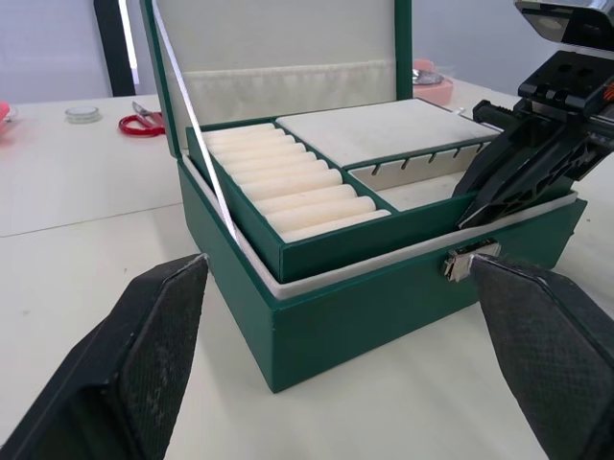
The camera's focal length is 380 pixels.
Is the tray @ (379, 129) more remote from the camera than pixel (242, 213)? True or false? True
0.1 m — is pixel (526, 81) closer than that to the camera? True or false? False
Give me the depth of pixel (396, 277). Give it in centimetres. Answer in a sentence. Along the camera's viewing axis, pixel (396, 277) is 17.8 cm out.
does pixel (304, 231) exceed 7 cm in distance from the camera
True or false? True
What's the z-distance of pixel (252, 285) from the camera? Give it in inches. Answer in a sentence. The range from the camera to pixel (252, 285) is 6.5 in.
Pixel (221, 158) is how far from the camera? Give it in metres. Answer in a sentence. Pixel (221, 158) appears at a camera distance of 0.233 m.
